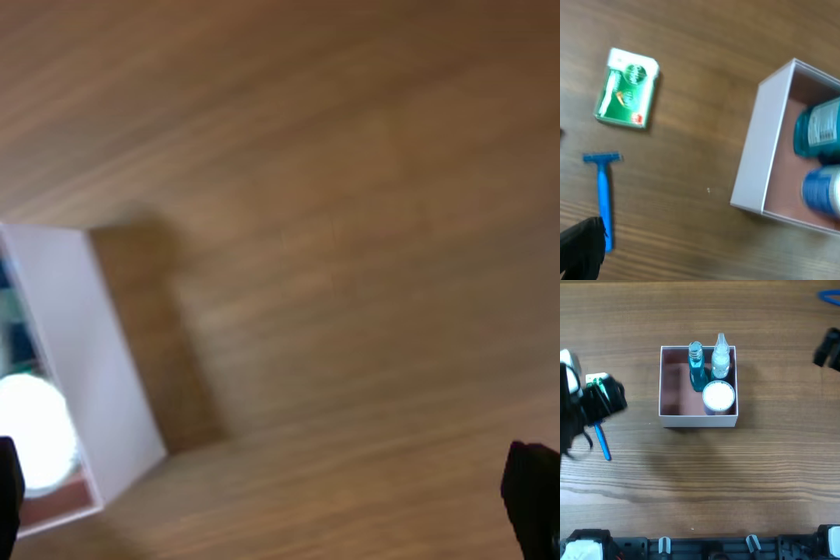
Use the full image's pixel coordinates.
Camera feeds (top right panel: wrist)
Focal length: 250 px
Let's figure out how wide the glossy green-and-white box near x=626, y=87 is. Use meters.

About 0.056 meters across.

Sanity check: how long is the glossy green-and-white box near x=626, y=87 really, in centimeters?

Roughly 9.1 centimeters at its longest.

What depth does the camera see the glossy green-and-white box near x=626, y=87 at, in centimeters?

Roughly 30.0 centimeters from the viewpoint.

